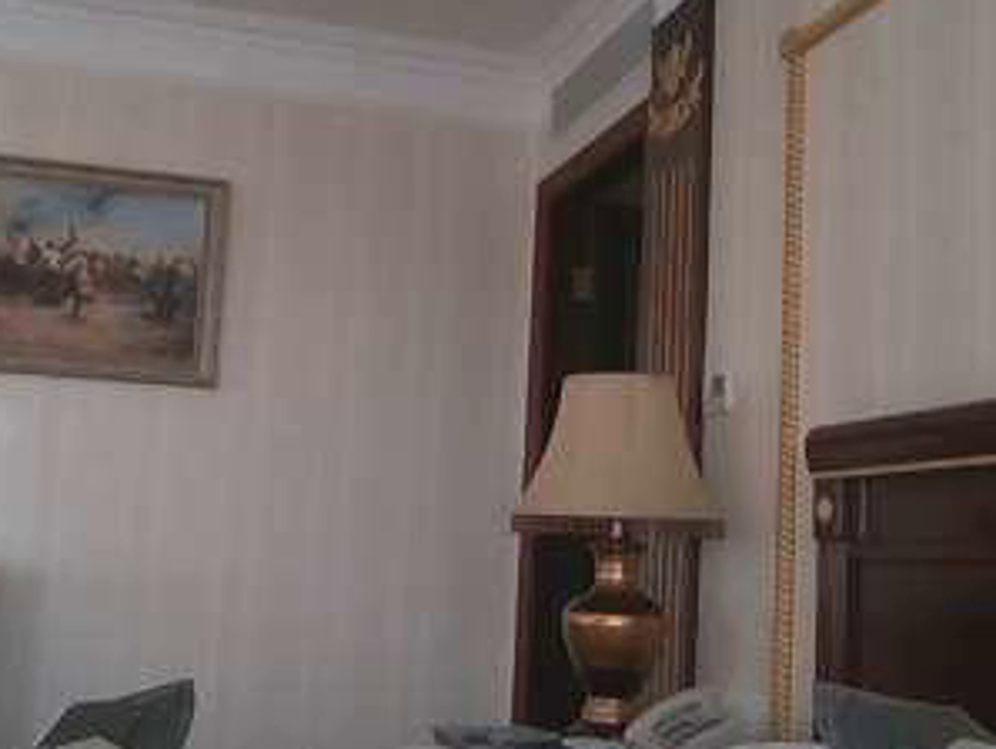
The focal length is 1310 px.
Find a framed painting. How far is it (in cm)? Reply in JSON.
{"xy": [71, 265], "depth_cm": 364.9}
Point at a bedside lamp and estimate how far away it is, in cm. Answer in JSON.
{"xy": [619, 466], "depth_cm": 256.0}
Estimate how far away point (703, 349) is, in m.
2.84
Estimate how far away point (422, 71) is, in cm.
399.6
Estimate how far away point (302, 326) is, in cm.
382.1
